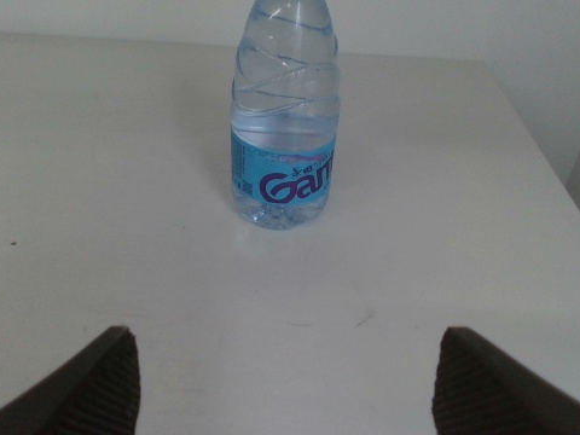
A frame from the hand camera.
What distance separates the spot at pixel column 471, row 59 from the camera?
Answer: 61.0 centimetres
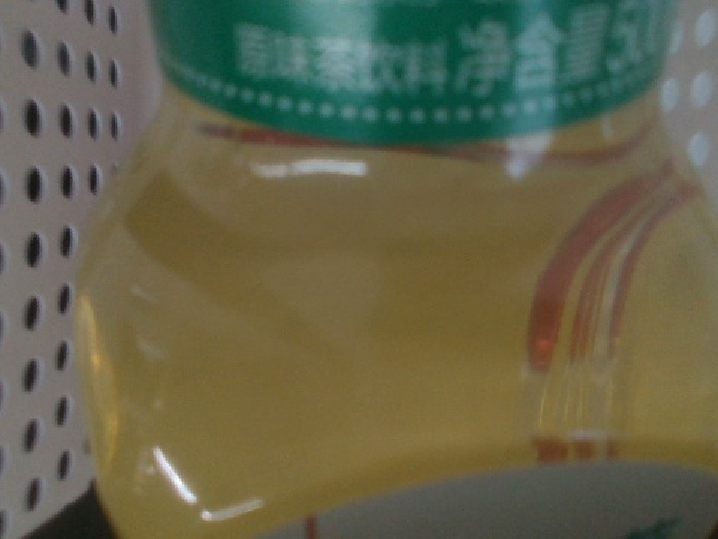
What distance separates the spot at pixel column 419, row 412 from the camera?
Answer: 16.8 centimetres
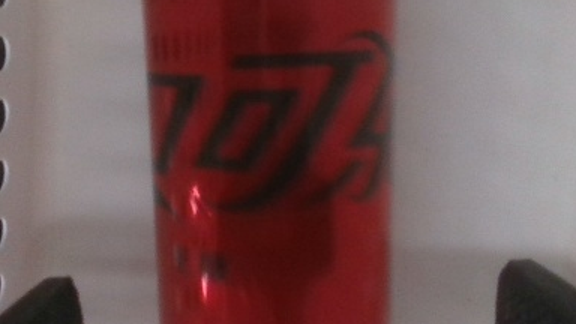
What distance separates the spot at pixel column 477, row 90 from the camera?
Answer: 17.6 centimetres
